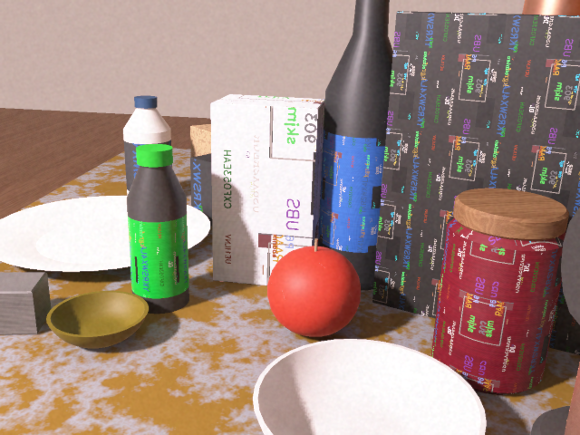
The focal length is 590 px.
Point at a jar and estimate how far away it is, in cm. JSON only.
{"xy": [499, 288], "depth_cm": 39.0}
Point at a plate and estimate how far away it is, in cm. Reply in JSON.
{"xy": [78, 235], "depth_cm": 68.3}
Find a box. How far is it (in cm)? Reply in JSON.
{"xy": [264, 182], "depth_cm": 54.6}
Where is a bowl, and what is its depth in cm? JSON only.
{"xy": [98, 318], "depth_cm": 49.9}
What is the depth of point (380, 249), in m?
0.533
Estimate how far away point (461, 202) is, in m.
0.408
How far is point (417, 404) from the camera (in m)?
0.392
